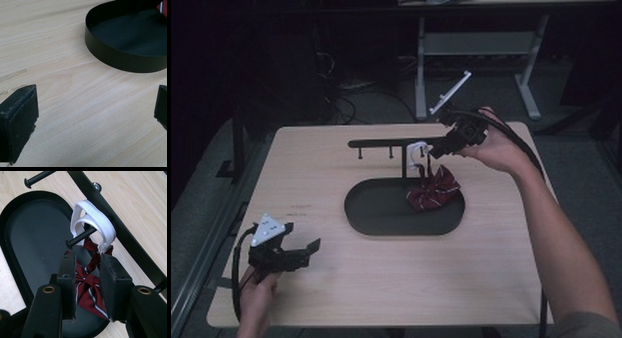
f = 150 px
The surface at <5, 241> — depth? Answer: 0.301 m.
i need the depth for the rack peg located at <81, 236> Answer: 0.121 m.
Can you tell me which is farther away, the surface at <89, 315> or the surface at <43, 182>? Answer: The surface at <43, 182>.
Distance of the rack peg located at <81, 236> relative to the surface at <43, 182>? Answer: 0.289 m.
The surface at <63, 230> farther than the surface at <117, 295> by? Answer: 0.241 m.
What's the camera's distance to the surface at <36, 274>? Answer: 0.288 m.
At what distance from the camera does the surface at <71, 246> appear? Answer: 0.105 m.
